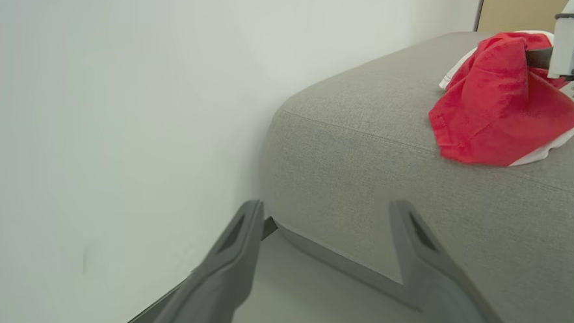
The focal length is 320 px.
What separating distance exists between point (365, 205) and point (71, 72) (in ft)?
1.286

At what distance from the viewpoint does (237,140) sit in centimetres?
58.5

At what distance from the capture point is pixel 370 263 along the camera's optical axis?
0.494 metres

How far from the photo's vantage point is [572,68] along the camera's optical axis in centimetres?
26.3

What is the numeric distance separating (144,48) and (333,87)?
0.293 m

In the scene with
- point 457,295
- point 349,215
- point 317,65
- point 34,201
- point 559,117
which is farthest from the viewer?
point 317,65

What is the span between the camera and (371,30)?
782mm

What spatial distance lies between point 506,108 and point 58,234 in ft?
1.813

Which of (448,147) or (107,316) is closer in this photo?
(448,147)

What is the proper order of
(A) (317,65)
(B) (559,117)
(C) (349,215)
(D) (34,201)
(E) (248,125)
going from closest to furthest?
(B) (559,117), (D) (34,201), (C) (349,215), (E) (248,125), (A) (317,65)

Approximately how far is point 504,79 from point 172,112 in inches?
17.12

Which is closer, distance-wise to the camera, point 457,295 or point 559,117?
point 457,295

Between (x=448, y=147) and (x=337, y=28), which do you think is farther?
(x=337, y=28)

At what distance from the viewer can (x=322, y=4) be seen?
0.617m

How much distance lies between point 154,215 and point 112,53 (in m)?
0.239

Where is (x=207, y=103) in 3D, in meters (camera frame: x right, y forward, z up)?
(-0.121, 0.514, 0.090)

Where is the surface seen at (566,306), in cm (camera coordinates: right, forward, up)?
(32.5, 31.9, -17.1)

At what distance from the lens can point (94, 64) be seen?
1.268ft

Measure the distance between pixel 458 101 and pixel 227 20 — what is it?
349mm

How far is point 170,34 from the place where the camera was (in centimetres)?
43.6

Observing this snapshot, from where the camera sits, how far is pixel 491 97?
33.4cm

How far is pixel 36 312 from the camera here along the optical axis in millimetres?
429

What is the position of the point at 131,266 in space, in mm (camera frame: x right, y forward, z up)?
(-235, 512, -160)
